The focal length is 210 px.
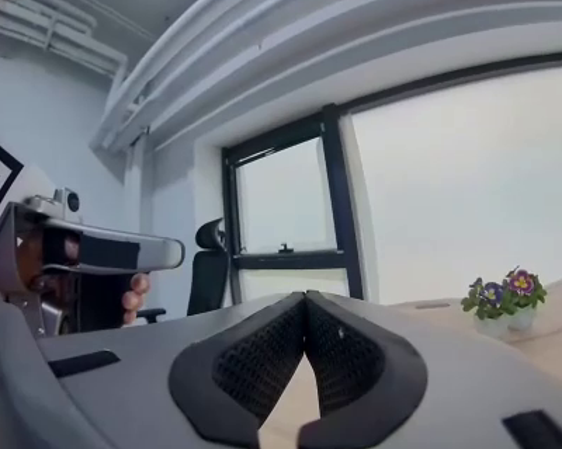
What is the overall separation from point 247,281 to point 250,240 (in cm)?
30.0

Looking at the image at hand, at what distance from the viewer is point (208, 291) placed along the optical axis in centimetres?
106.0

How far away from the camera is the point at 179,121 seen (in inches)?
59.98

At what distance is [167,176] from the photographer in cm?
164.4

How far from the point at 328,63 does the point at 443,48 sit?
1.850ft

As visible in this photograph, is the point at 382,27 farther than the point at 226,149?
No

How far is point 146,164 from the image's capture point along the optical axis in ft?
5.73

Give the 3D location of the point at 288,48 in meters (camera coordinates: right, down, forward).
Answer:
(0.022, -0.930, 0.892)

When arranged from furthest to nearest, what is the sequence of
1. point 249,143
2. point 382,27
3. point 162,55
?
1. point 249,143
2. point 162,55
3. point 382,27

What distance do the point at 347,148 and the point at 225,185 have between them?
3.106ft

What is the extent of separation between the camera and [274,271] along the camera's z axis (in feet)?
4.71

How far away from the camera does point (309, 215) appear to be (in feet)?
4.23

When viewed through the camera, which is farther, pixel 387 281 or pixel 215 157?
pixel 215 157

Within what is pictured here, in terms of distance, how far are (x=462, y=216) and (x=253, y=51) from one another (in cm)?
135.4

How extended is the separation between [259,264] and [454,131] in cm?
144.3

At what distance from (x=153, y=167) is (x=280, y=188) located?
128.1cm

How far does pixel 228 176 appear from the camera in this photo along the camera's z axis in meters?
1.59

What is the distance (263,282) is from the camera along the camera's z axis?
4.884 ft

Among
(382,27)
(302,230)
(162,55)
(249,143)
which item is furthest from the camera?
(249,143)

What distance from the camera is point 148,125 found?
1.41 metres

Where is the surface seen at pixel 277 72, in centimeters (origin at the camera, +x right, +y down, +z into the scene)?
(-3.7, -86.0, 101.6)

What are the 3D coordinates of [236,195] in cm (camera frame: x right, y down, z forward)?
(-33.6, -21.3, 158.5)

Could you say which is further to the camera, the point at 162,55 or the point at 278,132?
the point at 278,132
